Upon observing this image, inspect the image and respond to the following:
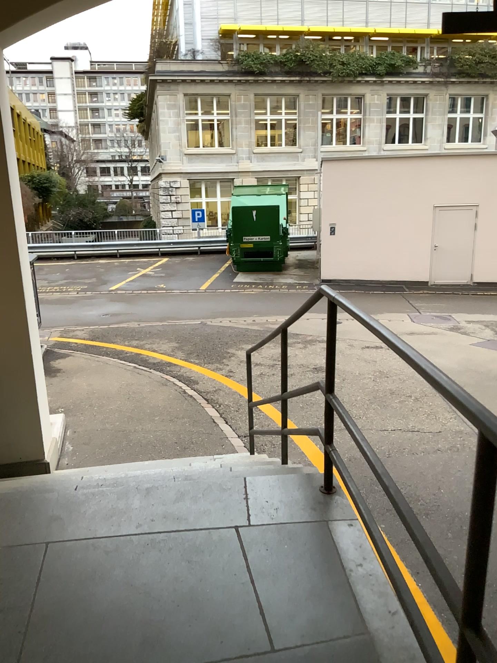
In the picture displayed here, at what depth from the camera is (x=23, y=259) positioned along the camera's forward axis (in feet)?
13.5

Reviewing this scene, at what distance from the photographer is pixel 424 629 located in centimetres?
150

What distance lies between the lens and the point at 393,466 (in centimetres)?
457

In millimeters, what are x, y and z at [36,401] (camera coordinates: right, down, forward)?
(-1645, 601, 4281)

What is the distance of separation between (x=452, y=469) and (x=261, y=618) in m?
3.30

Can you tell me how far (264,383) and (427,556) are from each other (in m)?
3.60

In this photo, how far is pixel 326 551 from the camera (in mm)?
2113

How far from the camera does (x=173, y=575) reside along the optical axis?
1988mm

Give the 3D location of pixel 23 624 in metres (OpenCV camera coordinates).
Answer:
(-0.72, 0.97, 1.77)

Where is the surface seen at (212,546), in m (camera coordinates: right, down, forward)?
(-0.14, 0.87, 2.15)

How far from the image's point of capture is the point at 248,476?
2.71 m

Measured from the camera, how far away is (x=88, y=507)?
2.42 m

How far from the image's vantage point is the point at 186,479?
267cm

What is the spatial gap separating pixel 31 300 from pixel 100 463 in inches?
53.6

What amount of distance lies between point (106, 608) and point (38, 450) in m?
2.75

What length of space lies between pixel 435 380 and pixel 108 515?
67.2 inches

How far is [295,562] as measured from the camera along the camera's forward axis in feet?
6.73
